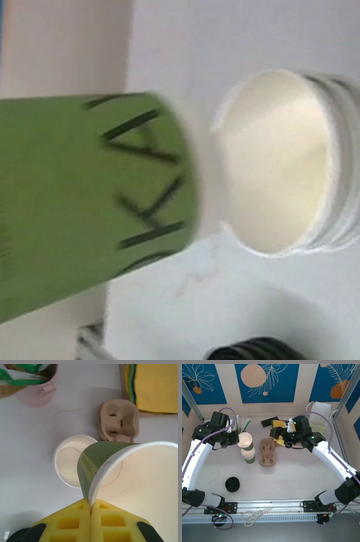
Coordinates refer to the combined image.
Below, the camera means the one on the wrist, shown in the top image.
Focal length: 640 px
The spot at pixel (x=156, y=299) or the spot at pixel (x=158, y=191), farther from camera?
(A) the spot at pixel (x=158, y=191)
(B) the spot at pixel (x=156, y=299)
(B)
From where this photo was taken, how far away is the spot at pixel (x=252, y=305)?
(A) 127 mm
(B) 528 mm
(C) 259 mm
(D) 1076 mm
(B)
How far is the spot at pixel (x=211, y=265) from me, looking through this camera?
(A) 1261 mm
(B) 578 mm
(C) 265 mm
(B)
